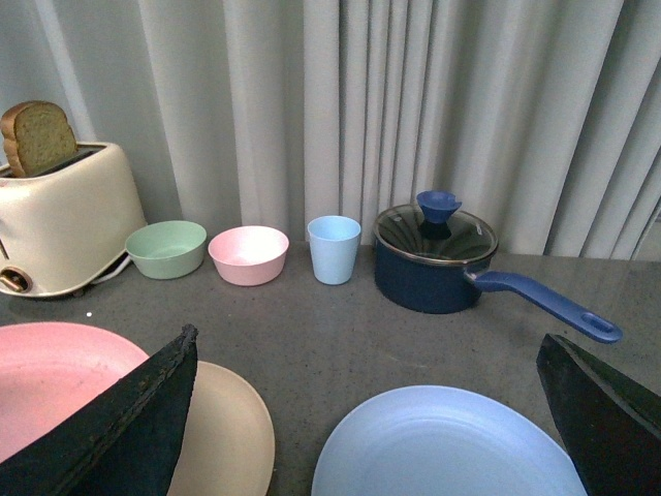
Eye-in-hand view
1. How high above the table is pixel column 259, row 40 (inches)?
12.1
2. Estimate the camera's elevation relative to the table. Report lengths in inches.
13.7
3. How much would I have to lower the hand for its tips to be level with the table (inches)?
10.9
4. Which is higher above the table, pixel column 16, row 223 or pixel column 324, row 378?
pixel column 16, row 223
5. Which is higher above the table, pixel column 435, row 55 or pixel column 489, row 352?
pixel column 435, row 55
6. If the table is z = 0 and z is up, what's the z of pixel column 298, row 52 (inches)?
11.5
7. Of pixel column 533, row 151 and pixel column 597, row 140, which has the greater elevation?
pixel column 597, row 140
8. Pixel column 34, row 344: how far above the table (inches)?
4.1
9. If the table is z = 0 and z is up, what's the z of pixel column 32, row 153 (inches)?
6.9
